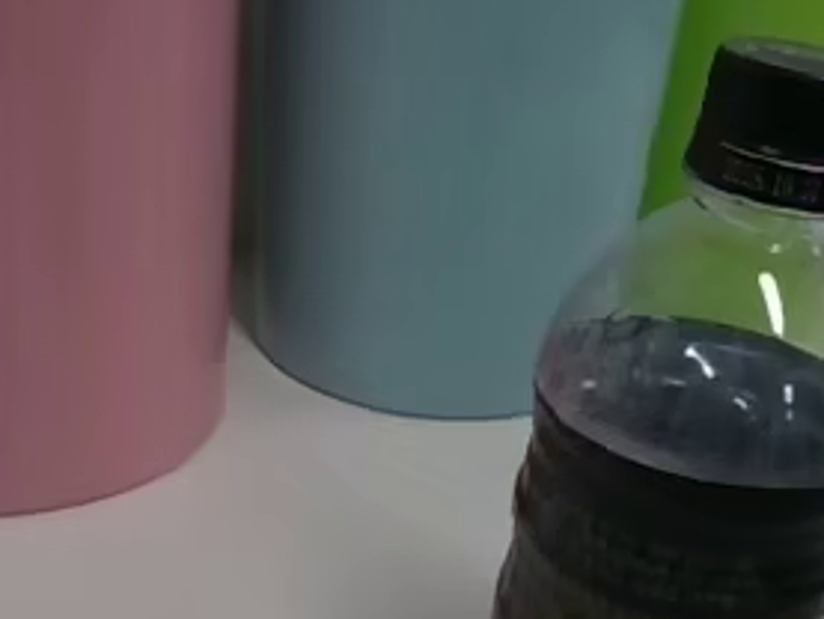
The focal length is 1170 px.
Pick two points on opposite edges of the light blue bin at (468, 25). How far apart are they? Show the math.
True size ≈ 14.6 cm
Edges: (253, 50), (655, 114)
Size in the image = sqrt((655 - 253)^2 + (114 - 50)^2) = 407 px
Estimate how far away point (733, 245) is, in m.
0.196
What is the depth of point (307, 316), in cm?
43.8
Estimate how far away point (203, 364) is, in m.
0.394
